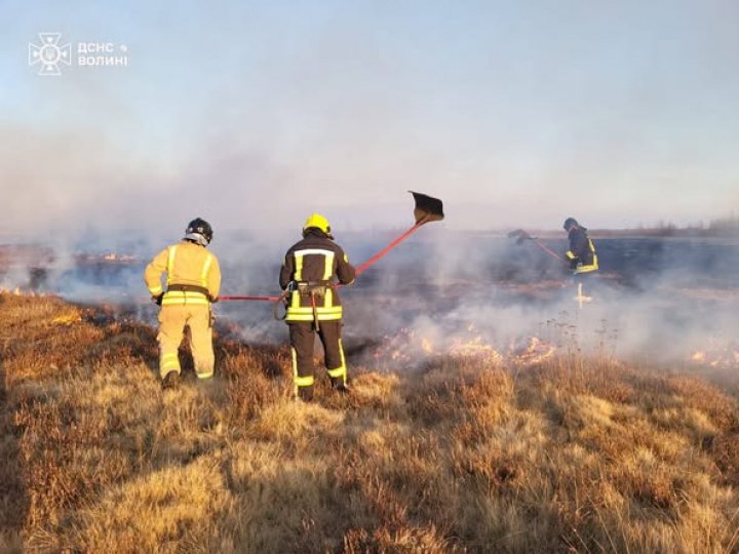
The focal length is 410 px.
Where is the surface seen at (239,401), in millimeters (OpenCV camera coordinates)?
(-1402, 1347, 4438)

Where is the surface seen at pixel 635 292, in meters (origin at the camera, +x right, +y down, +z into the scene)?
(11.68, 0.70, 18.02)

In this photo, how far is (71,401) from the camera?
452 cm

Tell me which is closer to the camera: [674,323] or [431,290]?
[674,323]

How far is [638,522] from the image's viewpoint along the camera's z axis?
250 cm

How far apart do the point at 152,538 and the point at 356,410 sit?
269 centimetres

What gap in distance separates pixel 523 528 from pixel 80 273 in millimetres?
35538

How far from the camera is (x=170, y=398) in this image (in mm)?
4691

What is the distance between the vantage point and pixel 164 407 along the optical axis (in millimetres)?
4441

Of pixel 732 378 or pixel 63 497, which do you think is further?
pixel 732 378

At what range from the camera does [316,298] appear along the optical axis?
520 cm

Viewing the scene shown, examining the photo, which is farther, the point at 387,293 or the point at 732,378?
the point at 387,293

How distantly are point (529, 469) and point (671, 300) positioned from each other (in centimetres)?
1693

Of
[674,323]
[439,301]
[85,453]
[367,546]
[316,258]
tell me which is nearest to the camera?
[367,546]

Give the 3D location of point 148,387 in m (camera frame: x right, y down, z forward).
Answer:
(-2.71, 1.35, 5.03)

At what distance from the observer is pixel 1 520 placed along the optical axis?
250 cm

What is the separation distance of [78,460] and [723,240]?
41.8 m

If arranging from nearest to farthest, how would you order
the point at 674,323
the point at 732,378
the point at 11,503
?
the point at 11,503, the point at 732,378, the point at 674,323

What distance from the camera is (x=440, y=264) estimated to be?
97.1 feet

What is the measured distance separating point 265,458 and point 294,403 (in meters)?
1.25

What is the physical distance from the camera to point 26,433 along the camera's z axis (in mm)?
3510

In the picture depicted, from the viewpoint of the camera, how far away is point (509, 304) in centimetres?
1623

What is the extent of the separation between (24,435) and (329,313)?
312 centimetres
